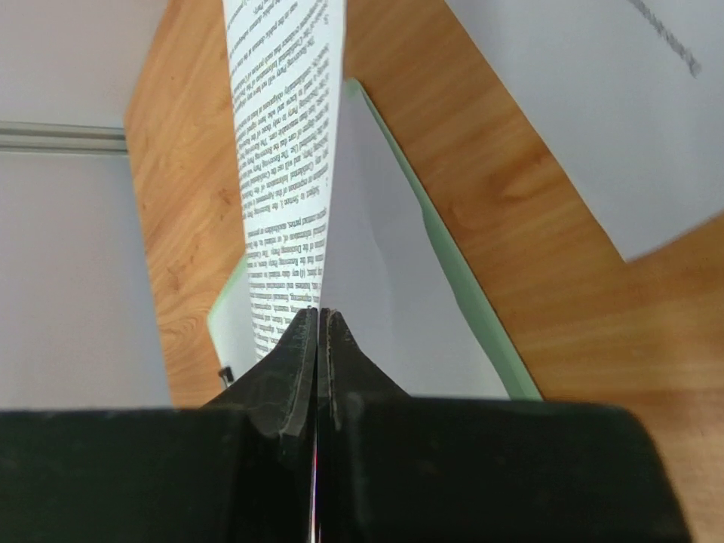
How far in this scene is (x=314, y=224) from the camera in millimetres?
145

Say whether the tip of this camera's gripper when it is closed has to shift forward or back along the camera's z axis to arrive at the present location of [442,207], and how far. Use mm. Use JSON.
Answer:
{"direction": "forward", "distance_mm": 87}

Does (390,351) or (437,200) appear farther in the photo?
(390,351)

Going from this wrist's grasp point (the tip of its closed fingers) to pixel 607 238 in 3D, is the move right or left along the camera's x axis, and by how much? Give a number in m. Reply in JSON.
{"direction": "right", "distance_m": 0.101}

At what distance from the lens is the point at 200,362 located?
0.520 meters

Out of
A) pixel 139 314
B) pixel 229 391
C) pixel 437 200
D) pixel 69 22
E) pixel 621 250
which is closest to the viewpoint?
pixel 229 391

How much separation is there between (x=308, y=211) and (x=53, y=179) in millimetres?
657

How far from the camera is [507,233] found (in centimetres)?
21.0

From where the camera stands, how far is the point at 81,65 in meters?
0.555

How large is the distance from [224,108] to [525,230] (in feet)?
0.994

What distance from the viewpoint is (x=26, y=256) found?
601mm

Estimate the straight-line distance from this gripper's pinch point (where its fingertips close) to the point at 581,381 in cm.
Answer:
11.0

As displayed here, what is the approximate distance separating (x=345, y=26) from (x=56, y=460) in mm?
289

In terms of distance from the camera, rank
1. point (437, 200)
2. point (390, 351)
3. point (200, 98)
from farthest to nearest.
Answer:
point (200, 98) → point (390, 351) → point (437, 200)

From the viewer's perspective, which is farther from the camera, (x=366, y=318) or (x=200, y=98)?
(x=200, y=98)

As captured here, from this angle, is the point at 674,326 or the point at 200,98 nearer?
the point at 674,326

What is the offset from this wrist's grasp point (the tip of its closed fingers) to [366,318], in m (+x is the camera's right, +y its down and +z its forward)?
(0.016, 0.011, 0.140)

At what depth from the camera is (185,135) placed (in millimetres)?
491

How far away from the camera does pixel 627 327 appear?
0.583 ft

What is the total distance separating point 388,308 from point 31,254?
1.853 feet

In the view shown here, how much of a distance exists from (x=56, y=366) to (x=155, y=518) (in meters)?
0.690

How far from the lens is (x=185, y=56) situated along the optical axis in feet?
1.544

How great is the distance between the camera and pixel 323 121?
13.9 centimetres

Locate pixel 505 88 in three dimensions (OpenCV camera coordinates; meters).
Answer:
(0.058, -0.075, 0.204)

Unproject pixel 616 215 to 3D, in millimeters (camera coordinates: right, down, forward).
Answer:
(88, -20, 176)

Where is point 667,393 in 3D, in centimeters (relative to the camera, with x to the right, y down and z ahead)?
(10.1, 4.0, 17.0)

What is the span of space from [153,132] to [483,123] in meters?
0.486
